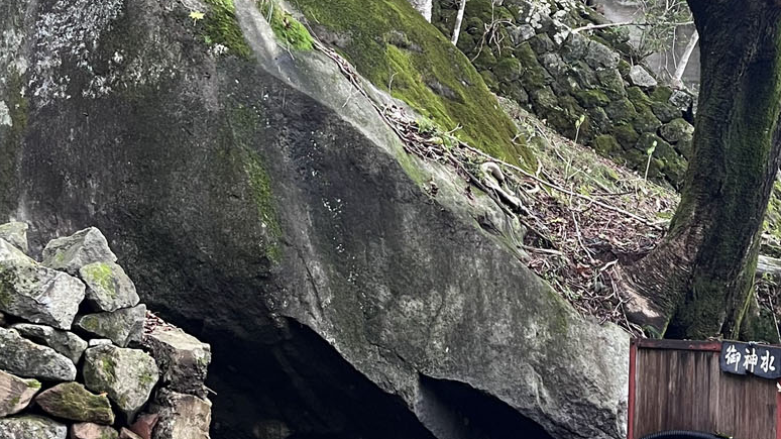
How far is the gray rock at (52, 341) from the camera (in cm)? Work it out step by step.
Edge pixels: (15, 323), (80, 358)
Physical size ≈ 34.3 cm
Size in the image = √((80 - 15)² + (358 - 323)²) = 74 px
Focal length ≈ 1050 px
Depth = focal length × physical size / size in the image = 1050 × 34.3 / 74 = 486.7 cm
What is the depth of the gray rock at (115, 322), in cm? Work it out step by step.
Edge pixels: (75, 326), (146, 313)
Physical size ≈ 35.0 cm
Size in the image = √((146 - 75)² + (326 - 313)²) = 72 px
Depth = focal length × physical size / size in the image = 1050 × 35.0 / 72 = 510.4 cm
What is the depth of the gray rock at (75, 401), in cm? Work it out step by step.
Edge pixels: (35, 403), (112, 407)
Physical size ≈ 34.8 cm
Size in the image = √((112 - 35)² + (407 - 403)²) = 77 px
Depth = focal length × physical size / size in the image = 1050 × 34.8 / 77 = 474.5 cm
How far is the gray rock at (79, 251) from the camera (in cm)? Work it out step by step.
Edge pixels: (43, 263), (108, 243)
Physical size ≈ 35.0 cm
Size in the image = √((108 - 43)² + (263 - 243)²) = 68 px
Depth = focal length × physical size / size in the image = 1050 × 35.0 / 68 = 540.4 cm
